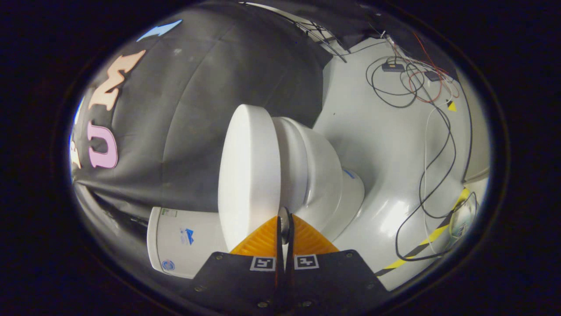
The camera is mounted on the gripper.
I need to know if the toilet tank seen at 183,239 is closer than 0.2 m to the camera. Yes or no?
no
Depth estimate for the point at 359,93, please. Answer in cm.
51.0 cm
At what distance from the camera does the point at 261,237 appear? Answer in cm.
9.7 cm
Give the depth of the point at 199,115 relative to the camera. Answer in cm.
49.7 cm
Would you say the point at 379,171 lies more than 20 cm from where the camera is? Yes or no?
yes
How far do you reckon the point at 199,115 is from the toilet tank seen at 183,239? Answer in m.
0.543 m
